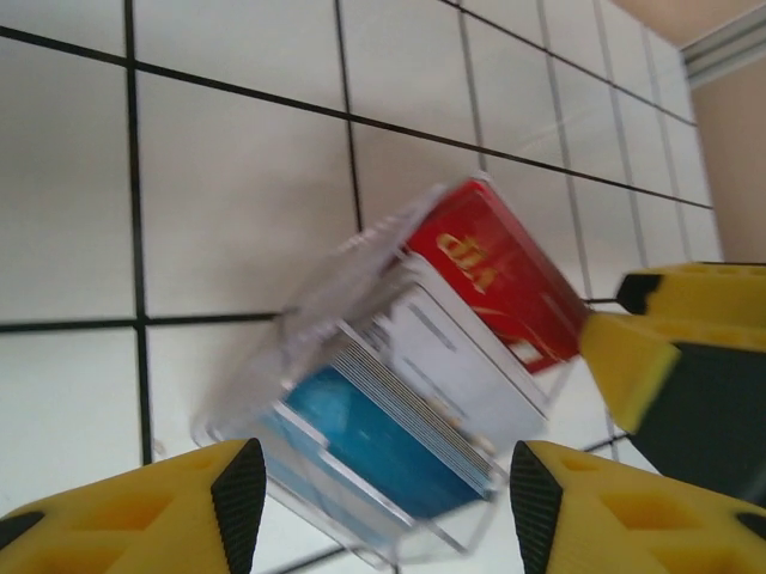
Determine the axial distance between the fingertips and the red VIP card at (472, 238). Report lengths in mm. Tell me briefly.

98 mm ahead.

Does the red VIP card sit on the left-hand side of the gripper in this picture? (yes/no)

No

In the wrist image, what vertical offset does the red VIP card have from the end effector's pointing axis (mm)? Tell me briefly.

Looks like 11 mm up.

